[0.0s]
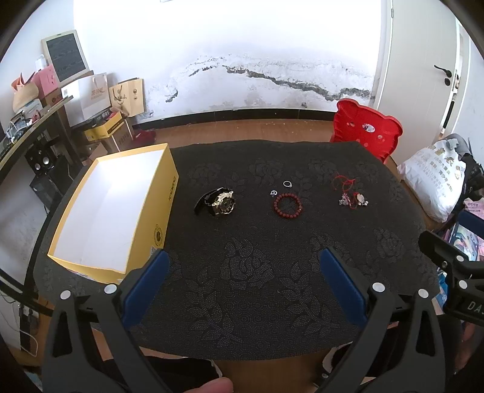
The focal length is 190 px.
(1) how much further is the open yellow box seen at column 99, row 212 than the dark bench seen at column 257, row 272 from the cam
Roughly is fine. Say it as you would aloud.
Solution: nine centimetres
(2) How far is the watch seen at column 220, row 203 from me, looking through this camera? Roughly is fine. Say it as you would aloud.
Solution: thirty-seven centimetres
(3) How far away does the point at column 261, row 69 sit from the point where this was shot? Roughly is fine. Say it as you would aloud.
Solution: one hundred thirty-one centimetres
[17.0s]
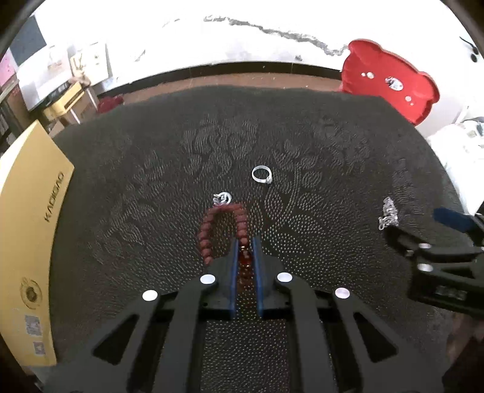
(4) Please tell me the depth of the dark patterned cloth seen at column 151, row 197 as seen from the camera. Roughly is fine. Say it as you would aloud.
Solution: eighteen centimetres
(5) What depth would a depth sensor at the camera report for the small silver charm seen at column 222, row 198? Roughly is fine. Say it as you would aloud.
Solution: seventeen centimetres
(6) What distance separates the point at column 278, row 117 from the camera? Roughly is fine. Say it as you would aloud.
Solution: twenty-three centimetres
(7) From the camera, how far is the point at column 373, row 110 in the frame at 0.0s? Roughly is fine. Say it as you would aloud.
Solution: fifty-five centimetres
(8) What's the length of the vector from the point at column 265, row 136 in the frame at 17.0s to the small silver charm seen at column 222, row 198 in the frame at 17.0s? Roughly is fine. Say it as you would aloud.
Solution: ten centimetres
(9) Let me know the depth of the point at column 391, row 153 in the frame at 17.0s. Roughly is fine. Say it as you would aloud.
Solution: twenty-one centimetres
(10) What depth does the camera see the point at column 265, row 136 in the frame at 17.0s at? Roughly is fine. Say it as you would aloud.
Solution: twenty-one centimetres
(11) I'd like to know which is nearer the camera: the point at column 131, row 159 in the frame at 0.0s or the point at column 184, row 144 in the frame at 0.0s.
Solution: the point at column 131, row 159 in the frame at 0.0s
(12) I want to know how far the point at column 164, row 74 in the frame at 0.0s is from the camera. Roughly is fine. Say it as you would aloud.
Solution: one hundred twenty-seven centimetres
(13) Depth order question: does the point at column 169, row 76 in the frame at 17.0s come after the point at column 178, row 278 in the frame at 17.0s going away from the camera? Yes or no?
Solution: yes
